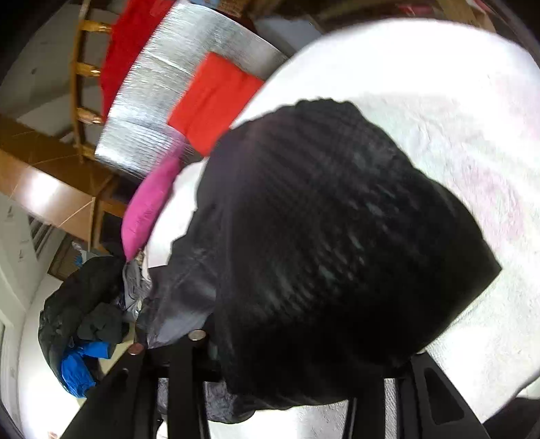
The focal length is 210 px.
Which lies at a shorter distance from the camera: the spot at (267,97) or the spot at (311,91)?

the spot at (311,91)

Estimate depth: the spot at (147,113). Measure in m.

0.837 m

If you measured straight from the spot at (372,76) to the spot at (267,97) with a ruler, what would you get? Measure in m.

0.340 m

